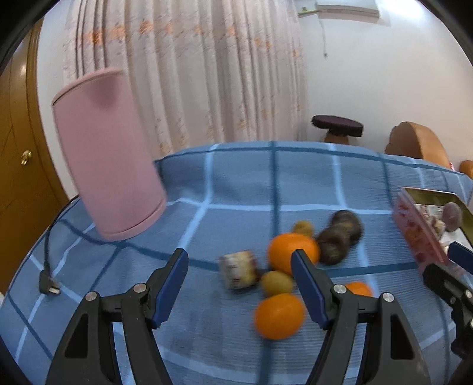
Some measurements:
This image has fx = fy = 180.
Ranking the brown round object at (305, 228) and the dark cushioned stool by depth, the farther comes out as the dark cushioned stool.
